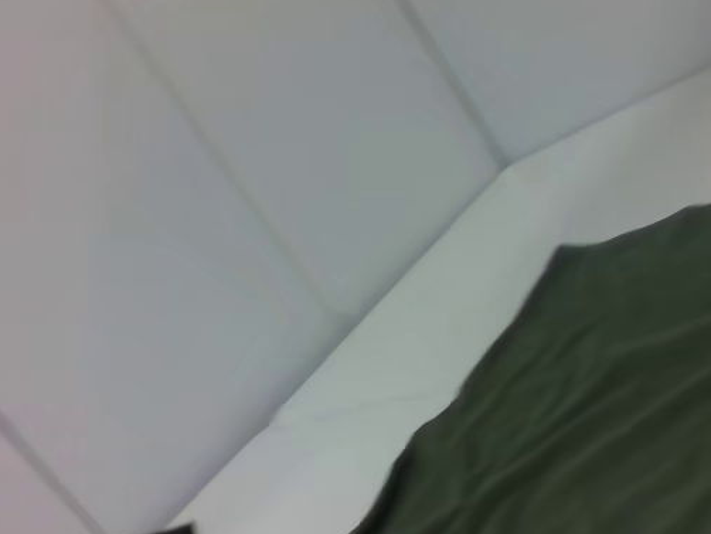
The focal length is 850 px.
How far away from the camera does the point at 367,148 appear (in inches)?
46.66

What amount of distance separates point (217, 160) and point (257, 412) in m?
0.310

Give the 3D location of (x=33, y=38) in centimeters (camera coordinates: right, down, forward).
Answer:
(-35.0, -24.8, 95.6)

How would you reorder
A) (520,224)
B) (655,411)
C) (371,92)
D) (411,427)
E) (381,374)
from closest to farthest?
1. (655,411)
2. (411,427)
3. (381,374)
4. (520,224)
5. (371,92)

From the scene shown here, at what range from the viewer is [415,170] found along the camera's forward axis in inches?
48.25

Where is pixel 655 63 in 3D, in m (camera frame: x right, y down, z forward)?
(0.376, -0.256, 1.089)

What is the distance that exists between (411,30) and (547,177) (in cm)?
31.7

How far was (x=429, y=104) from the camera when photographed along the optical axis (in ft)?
4.140

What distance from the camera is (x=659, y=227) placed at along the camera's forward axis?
27.86 inches

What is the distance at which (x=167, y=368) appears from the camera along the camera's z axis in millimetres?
971

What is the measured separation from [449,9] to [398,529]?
85.4 cm

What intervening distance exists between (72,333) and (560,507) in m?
0.622

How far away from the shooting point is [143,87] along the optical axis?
102.0 centimetres

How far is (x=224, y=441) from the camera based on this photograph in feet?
3.234

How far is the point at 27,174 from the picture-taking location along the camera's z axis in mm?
929

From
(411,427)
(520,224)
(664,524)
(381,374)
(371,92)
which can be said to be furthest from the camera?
(371,92)

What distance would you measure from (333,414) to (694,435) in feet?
1.547

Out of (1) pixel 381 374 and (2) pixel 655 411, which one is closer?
(2) pixel 655 411

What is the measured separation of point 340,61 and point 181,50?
23.0cm

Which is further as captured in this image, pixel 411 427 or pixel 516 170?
pixel 516 170

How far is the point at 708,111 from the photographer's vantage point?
2.988ft

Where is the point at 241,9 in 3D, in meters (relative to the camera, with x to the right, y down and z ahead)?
(-0.144, -0.327, 1.109)
